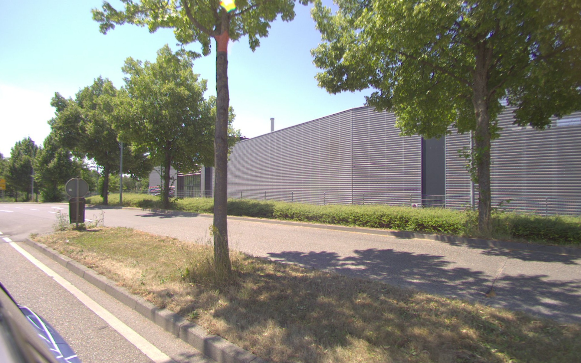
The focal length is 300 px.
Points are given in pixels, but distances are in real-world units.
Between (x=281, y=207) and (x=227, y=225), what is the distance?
19.8 feet

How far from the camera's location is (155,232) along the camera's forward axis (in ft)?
32.9

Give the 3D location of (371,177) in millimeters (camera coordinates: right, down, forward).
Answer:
(6168, -192, 21868)

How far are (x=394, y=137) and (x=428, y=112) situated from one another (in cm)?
1179

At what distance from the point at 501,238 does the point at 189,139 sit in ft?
49.0

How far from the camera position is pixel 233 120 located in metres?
19.0

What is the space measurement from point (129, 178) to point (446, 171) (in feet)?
85.8

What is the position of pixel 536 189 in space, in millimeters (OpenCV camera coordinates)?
(13083, 450, 15756)

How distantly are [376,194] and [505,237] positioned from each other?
14822mm

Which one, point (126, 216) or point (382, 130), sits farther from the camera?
point (382, 130)

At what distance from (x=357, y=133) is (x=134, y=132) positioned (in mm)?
14988

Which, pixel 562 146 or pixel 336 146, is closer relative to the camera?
pixel 562 146

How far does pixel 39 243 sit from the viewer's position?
7.55 meters

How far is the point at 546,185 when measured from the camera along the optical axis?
1554 cm

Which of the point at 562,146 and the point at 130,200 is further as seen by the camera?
the point at 130,200

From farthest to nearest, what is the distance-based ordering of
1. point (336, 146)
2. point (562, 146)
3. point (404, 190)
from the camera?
point (336, 146)
point (404, 190)
point (562, 146)

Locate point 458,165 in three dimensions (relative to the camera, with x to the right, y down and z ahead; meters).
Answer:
(10.50, -0.87, 18.33)

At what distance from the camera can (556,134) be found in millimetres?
15302

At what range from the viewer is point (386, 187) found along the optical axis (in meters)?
21.1

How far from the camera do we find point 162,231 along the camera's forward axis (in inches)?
406

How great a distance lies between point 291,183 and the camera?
29716 mm

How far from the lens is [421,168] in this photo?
64.1 ft

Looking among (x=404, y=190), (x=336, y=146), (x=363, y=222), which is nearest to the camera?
(x=363, y=222)
